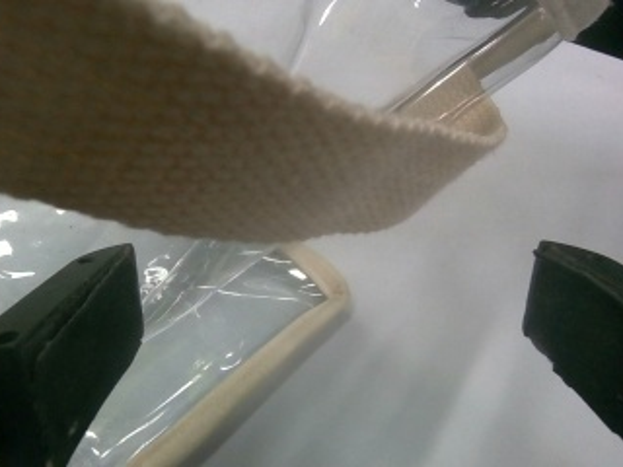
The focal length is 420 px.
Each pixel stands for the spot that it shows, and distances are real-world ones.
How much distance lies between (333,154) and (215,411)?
0.117 meters

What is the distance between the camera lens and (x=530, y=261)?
0.230 meters

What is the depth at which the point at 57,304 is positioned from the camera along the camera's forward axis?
0.063m

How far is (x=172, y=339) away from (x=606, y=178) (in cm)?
31.2

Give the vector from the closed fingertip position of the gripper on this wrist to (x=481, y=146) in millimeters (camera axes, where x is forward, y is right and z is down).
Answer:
(-57, 19, -19)

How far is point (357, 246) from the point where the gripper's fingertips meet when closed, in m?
0.103

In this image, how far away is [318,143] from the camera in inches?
1.55

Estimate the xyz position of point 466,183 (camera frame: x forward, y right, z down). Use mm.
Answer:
(273, 98, -31)

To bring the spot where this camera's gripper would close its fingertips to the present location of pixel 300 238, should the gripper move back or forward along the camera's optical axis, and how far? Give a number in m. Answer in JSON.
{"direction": "back", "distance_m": 0.061}

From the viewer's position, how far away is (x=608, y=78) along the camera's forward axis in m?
0.456

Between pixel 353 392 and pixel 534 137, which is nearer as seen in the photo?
pixel 353 392

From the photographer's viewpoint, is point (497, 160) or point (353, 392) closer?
point (353, 392)

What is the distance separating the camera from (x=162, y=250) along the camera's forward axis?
7.38 inches

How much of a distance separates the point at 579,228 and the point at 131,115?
0.283 m

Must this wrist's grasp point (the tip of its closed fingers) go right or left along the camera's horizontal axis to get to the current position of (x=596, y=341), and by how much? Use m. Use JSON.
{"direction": "right", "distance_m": 0.045}

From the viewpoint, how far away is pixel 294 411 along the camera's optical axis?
0.148 m

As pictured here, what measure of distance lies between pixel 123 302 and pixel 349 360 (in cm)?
10.8

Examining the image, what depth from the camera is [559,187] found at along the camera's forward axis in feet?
0.947

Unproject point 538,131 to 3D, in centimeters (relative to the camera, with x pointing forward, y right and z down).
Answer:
(34.4, 18.0, -8.1)

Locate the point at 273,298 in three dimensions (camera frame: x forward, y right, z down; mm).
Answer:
(176, -16, 27)

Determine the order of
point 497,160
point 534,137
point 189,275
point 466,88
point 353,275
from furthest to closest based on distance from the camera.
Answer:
point 534,137 → point 497,160 → point 353,275 → point 189,275 → point 466,88

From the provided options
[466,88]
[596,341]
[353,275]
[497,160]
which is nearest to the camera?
[596,341]

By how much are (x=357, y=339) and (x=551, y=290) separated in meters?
0.101

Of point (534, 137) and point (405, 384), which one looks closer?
point (405, 384)

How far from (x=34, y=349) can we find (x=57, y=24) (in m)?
0.044

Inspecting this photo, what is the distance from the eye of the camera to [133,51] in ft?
0.102

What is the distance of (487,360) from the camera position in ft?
0.587
